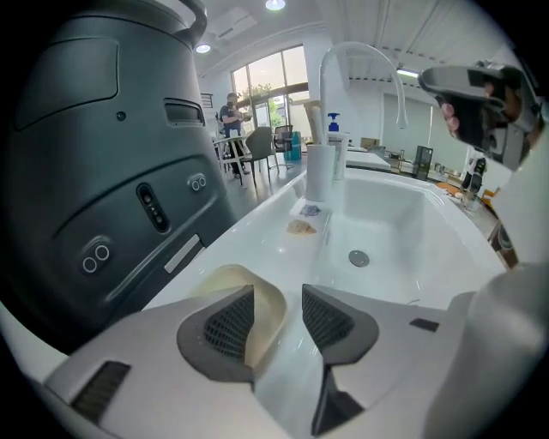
Of the two, the spot at (x=235, y=187) and the spot at (x=262, y=169), the one nearest the camera is the spot at (x=235, y=187).
Of the spot at (x=197, y=115) and the spot at (x=160, y=255), the one sitting further away is the spot at (x=197, y=115).
Judging by eye, the spot at (x=194, y=189) is 24.4cm from the camera.
A string stretched from the spot at (x=194, y=189) to the spot at (x=235, y=187) would measure 203.9cm.
